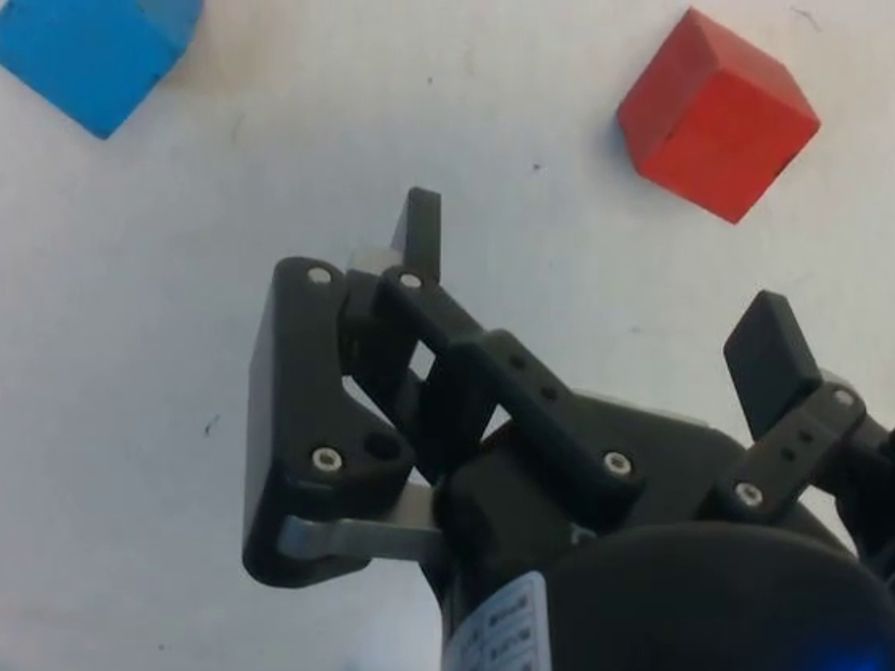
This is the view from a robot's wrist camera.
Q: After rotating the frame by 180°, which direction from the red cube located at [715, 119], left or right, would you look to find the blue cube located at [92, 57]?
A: right
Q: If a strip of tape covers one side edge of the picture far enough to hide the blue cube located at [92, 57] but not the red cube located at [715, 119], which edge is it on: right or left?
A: left
